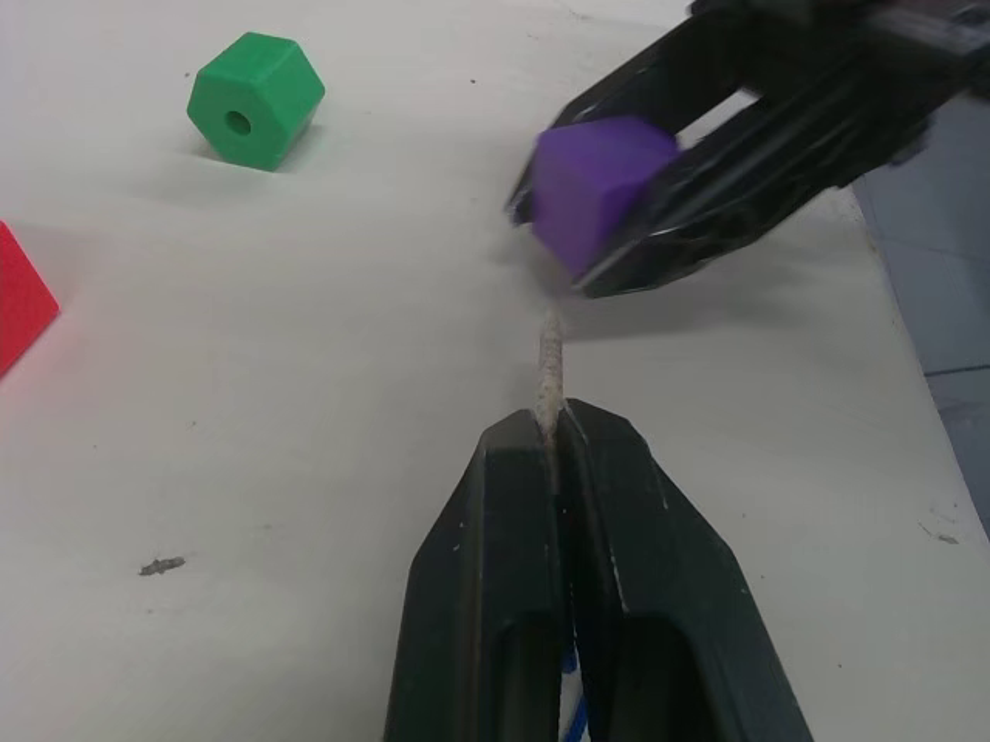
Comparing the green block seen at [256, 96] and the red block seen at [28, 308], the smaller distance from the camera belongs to the red block.
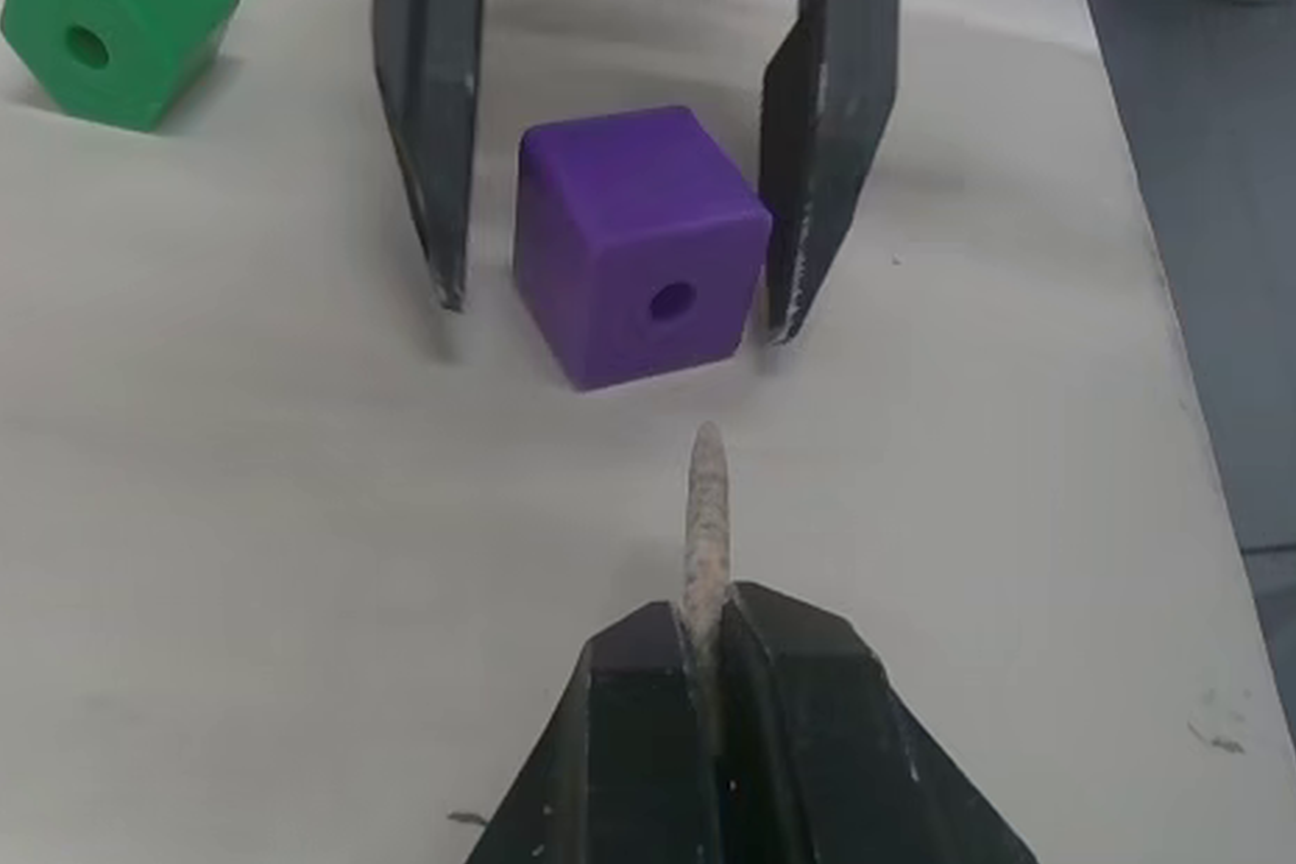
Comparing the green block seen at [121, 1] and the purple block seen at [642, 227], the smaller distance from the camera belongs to the purple block.
